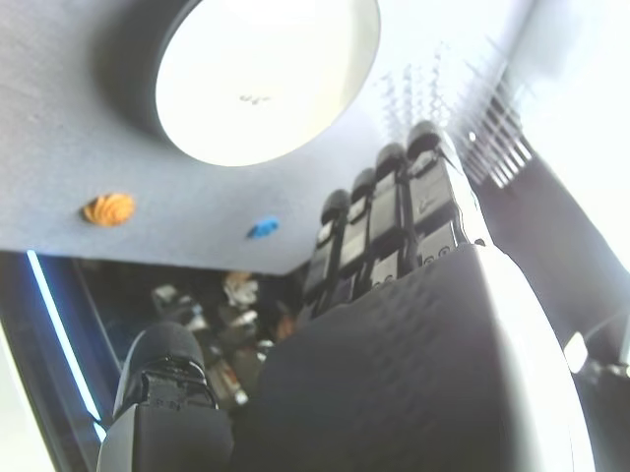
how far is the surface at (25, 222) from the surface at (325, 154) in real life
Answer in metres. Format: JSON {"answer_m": 0.322}
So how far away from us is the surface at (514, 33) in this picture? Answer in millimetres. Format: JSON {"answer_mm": 441}
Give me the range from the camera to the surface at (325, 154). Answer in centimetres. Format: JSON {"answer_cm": 44.5}
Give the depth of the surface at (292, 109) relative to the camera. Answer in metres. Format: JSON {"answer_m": 0.322}
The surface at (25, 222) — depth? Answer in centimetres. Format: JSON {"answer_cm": 26.2}
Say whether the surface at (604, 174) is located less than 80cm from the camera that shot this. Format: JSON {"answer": true}
